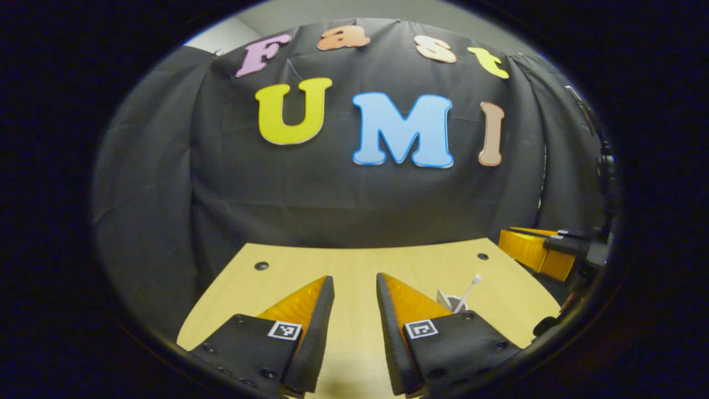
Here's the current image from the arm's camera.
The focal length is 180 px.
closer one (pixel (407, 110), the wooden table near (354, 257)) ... pixel (407, 110)
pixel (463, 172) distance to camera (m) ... 0.752
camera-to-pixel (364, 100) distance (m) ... 0.643
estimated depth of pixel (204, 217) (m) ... 0.789
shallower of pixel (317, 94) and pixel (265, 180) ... pixel (317, 94)
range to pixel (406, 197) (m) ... 0.786
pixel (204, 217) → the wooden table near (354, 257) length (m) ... 0.940
